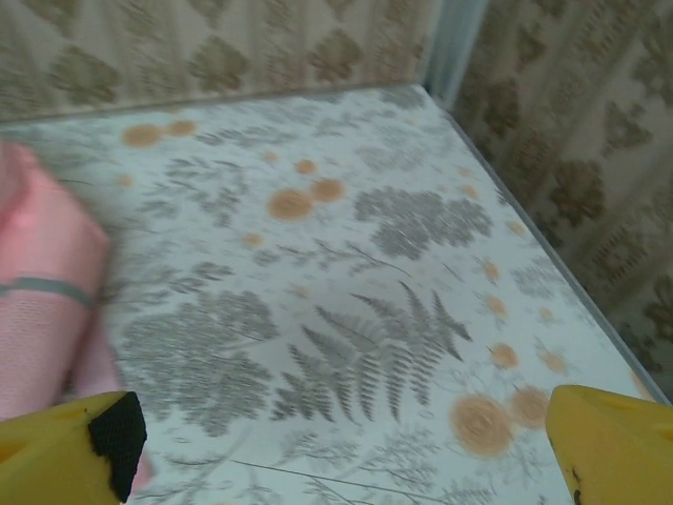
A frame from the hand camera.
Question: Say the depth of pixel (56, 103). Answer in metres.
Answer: 0.446 metres.

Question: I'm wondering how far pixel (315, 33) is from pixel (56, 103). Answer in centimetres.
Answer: 29.9 centimetres.

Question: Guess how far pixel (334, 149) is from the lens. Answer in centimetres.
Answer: 43.5 centimetres.

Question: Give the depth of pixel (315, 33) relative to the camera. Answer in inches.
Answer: 18.6 inches.

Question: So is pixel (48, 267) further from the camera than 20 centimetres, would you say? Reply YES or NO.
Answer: YES.

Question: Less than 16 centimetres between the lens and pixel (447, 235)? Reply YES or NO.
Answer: NO.

